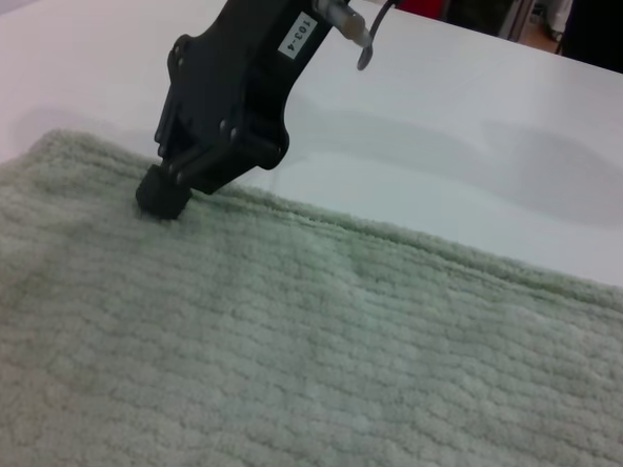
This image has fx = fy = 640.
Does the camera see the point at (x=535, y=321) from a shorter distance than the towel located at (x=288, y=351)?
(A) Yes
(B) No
(B) No
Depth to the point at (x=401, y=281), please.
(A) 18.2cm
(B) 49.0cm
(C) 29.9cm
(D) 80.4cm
(C) 29.9cm
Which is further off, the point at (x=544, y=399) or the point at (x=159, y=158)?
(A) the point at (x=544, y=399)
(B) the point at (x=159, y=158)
(B) the point at (x=159, y=158)
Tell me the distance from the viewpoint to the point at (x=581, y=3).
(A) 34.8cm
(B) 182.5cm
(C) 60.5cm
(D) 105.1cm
(D) 105.1cm
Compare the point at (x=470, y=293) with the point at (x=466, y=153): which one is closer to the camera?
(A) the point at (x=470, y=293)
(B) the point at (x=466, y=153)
(A) the point at (x=470, y=293)
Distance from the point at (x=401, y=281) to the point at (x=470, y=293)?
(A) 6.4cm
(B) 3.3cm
(B) 3.3cm
